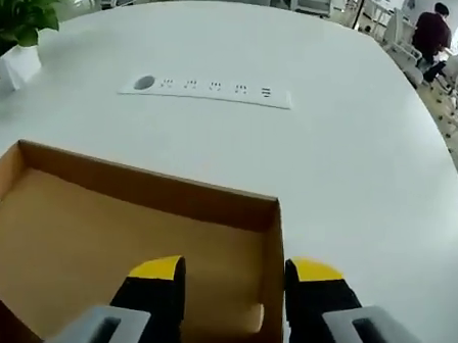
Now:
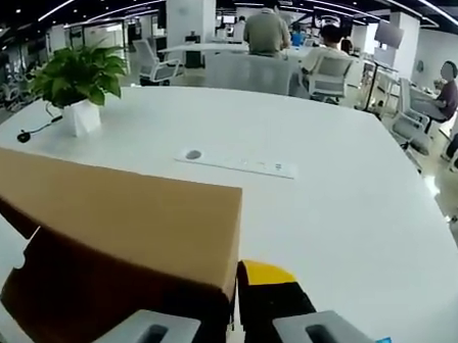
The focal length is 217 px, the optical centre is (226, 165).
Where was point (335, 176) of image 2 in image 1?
[342, 107]
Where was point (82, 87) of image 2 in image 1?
[8, 33]
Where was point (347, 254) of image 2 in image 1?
[365, 229]
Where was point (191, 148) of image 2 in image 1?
[143, 74]
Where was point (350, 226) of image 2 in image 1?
[367, 184]
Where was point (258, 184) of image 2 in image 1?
[237, 115]
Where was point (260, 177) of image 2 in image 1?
[239, 107]
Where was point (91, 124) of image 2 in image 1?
[29, 70]
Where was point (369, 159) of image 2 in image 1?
[378, 90]
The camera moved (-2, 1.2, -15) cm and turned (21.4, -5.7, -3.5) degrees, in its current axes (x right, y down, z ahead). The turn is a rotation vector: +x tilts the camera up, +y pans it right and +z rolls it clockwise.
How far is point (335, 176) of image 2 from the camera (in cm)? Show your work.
Match in image 1: (342, 107)
Lens distortion: too large to triangulate
Estimated depth ≈ 48.6 cm
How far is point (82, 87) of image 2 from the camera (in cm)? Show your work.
Match in image 1: (8, 33)
Lens distortion: too large to triangulate
Estimated depth ≈ 51.8 cm
